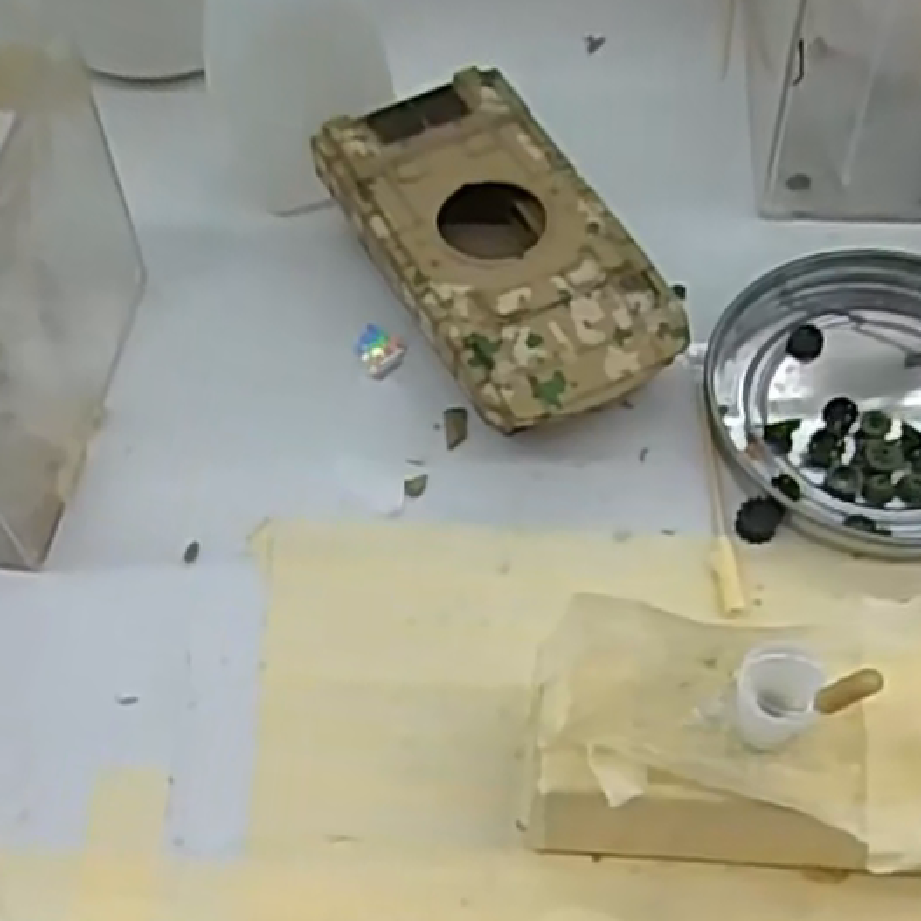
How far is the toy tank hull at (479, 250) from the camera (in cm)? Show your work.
Endpoints: (400, 100), (610, 404)
Real size ~ 8.6 cm
Size in pixels = sqrt((610 - 400)**2 + (404 - 100)**2) = 369 px
Focal length ~ 1280 px
Distance from the camera = focal length * real size / size in pixels = 1280 * 8.6 / 369 = 29.8 cm
